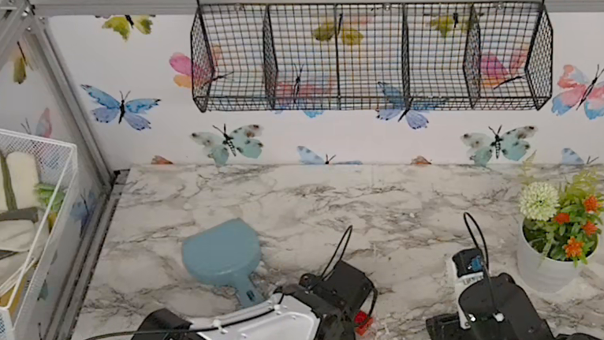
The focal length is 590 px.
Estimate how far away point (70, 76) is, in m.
1.078
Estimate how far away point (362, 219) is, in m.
1.166
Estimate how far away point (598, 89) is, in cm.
111.7
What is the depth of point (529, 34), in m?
0.980
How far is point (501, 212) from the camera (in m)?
1.178
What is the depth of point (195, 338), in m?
0.539
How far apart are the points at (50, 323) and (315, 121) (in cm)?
61.9
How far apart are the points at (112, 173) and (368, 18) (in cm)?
64.8
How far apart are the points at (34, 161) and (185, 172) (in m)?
0.466
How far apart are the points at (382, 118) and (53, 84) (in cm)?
60.2
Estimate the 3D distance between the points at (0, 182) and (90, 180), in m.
0.448
